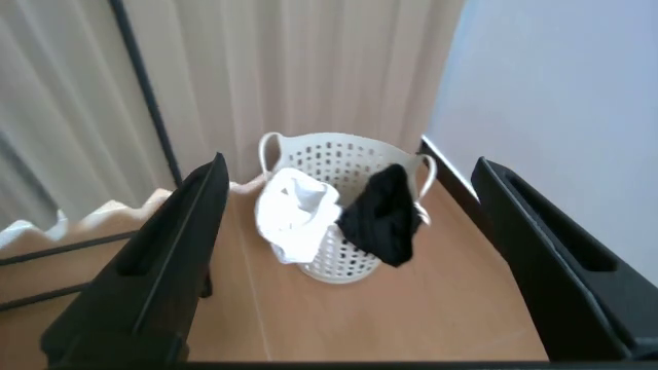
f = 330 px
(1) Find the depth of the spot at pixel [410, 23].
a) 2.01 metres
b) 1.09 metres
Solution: b) 1.09 metres
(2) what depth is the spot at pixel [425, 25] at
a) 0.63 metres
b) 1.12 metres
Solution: b) 1.12 metres
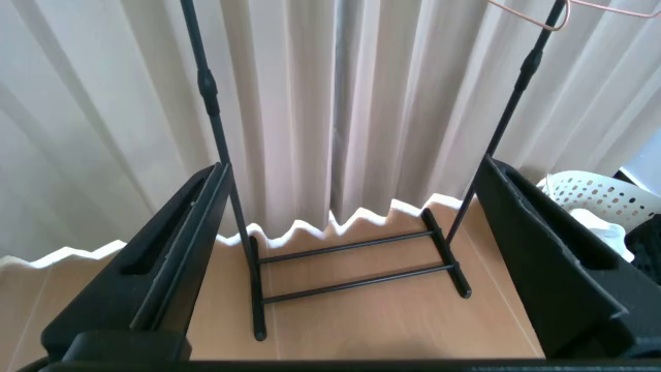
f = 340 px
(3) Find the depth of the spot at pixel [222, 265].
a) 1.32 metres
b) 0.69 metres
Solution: a) 1.32 metres
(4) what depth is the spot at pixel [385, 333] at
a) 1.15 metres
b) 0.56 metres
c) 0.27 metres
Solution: a) 1.15 metres
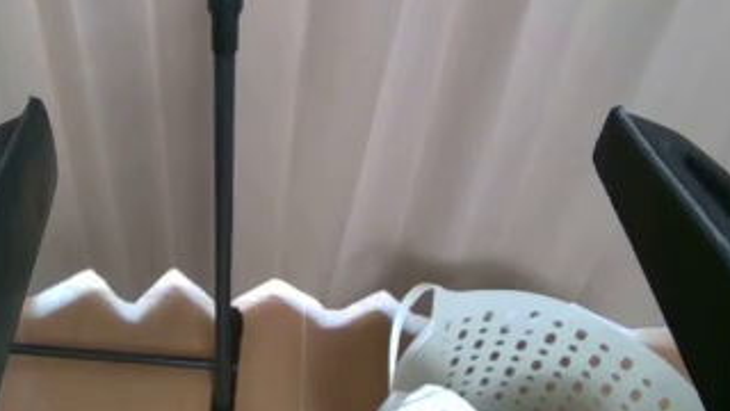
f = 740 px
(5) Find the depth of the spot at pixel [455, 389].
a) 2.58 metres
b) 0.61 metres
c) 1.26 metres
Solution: c) 1.26 metres
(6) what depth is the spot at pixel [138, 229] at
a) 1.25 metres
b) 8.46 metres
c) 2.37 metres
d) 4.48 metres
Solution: a) 1.25 metres
